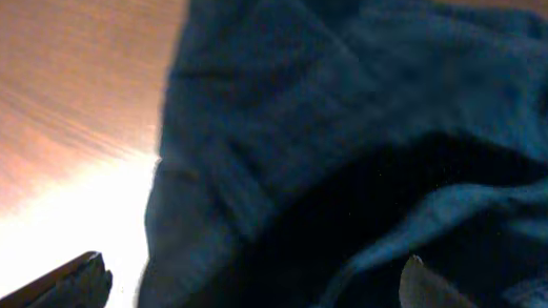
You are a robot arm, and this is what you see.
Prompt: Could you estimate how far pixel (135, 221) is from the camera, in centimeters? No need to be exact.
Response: 34 centimeters.

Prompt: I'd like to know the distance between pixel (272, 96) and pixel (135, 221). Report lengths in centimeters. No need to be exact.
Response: 19 centimeters.

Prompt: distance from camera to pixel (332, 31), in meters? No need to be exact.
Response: 0.25 meters.

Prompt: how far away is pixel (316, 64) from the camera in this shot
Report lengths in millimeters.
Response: 252 millimeters.

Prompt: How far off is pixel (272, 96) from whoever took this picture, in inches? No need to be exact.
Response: 11 inches.

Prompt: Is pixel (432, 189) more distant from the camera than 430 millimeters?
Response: No.

